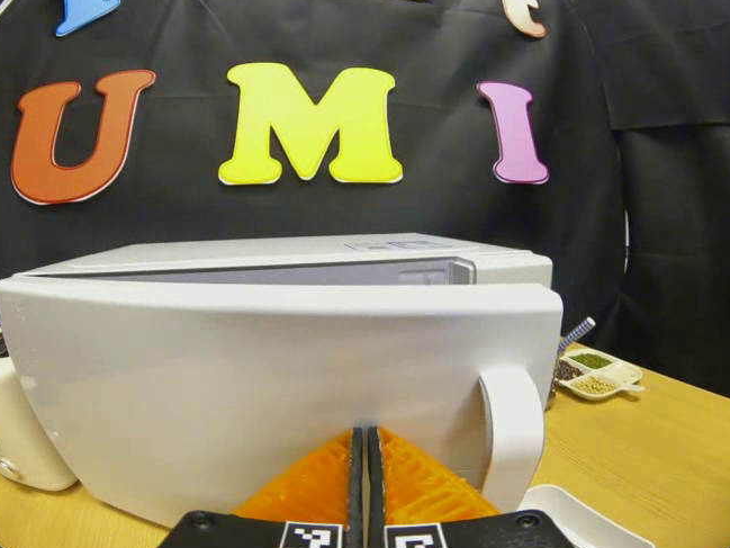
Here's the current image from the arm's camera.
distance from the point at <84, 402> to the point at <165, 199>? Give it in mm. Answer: 510 mm
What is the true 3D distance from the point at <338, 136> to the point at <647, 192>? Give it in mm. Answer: 810 mm
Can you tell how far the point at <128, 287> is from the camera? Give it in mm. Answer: 126 mm
